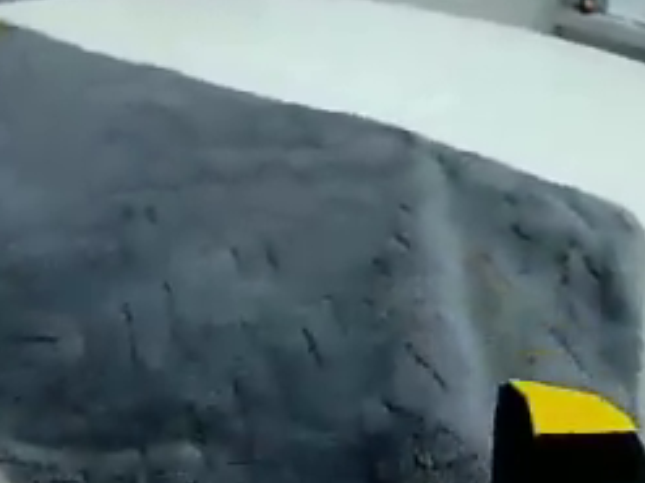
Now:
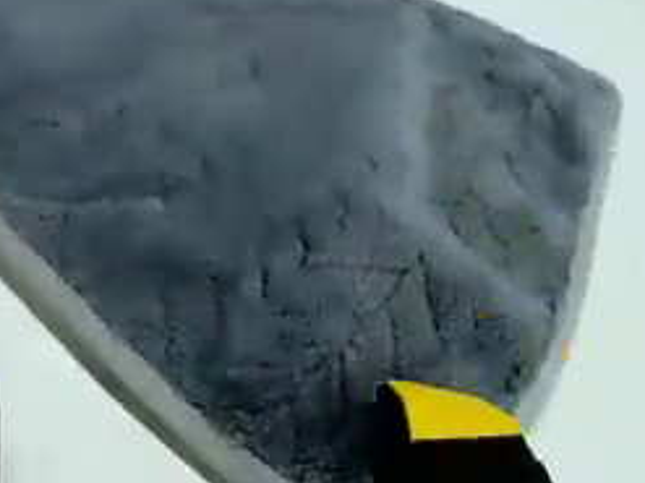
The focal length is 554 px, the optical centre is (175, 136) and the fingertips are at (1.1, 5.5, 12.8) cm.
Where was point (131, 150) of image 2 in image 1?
[148, 372]
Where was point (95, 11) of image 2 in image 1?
[76, 176]
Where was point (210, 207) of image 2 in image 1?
[254, 448]
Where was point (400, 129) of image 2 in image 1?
[449, 320]
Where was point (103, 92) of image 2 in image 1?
[101, 291]
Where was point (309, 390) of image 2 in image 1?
out of view
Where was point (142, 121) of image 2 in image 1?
[153, 330]
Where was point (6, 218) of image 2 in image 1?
[9, 475]
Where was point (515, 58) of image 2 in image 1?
[540, 204]
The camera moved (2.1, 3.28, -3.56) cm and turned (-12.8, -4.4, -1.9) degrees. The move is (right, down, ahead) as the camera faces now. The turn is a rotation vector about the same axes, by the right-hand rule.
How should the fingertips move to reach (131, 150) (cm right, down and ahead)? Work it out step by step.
Match in image 1: (148, 372)
Lens distortion: too large to triangulate
Depth: about 21.1 cm
Right of the camera = (x - centre x) * depth / focal length = (131 - 175) * 21.1 / 554 = -1.7 cm
Down from the camera = (y - centre y) * depth / focal length = (150 - 136) * 21.1 / 554 = 0.5 cm
Offset = (right, down, depth) - fingertips = (-1.7, 0.5, 21.1) - (1.1, 5.5, 12.8) = (-2.8, -5.0, 8.3) cm
If I closed now, would that point be between the fingertips? no
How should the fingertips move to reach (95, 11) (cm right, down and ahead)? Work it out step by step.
Match in image 1: (76, 176)
Lens distortion: too large to triangulate
Depth: about 32.7 cm
Right of the camera: about -4.8 cm
Down from the camera: about -7.6 cm
Offset = (right, down, depth) - fingertips = (-4.8, -7.6, 32.7) - (1.1, 5.5, 12.8) = (-5.9, -13.1, 19.9) cm
If I closed now, would that point be between the fingertips? no
